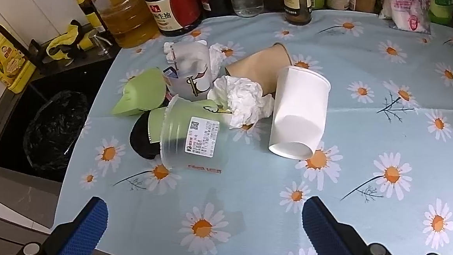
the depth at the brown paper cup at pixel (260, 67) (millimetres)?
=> 303
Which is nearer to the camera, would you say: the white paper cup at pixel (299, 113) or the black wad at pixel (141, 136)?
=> white paper cup
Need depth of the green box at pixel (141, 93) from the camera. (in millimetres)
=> 373
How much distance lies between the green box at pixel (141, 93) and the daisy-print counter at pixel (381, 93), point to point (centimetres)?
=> 37.5
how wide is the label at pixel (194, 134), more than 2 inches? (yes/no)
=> No
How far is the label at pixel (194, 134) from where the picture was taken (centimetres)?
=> 24.8
